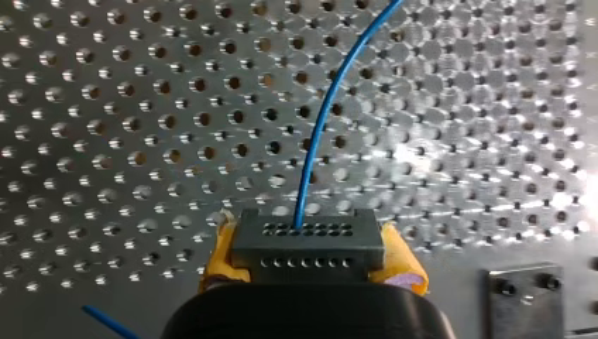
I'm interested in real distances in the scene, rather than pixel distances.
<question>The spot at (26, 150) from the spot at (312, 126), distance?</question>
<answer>16.5 centimeters.</answer>
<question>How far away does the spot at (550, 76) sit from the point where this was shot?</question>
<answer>26.6 centimeters.</answer>
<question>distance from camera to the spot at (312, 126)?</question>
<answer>25.6 centimeters.</answer>
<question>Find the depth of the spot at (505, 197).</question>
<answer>27.1 centimeters.</answer>
